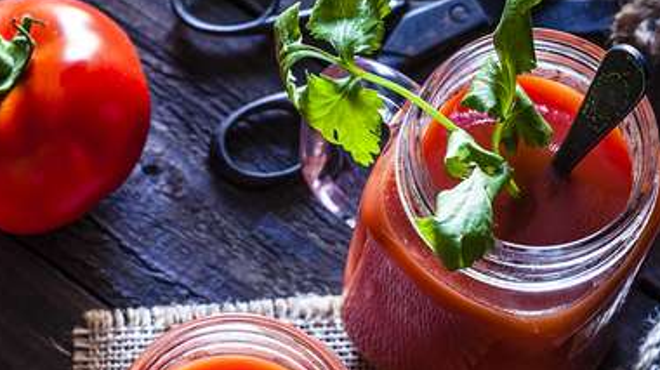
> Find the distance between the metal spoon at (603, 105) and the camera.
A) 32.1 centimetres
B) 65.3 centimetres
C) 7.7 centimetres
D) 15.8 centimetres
B) 65.3 centimetres
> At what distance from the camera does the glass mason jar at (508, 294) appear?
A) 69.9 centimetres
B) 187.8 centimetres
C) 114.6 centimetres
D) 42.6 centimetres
A) 69.9 centimetres
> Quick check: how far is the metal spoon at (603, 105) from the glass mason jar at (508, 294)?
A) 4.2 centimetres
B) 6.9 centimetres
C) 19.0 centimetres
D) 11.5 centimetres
B) 6.9 centimetres
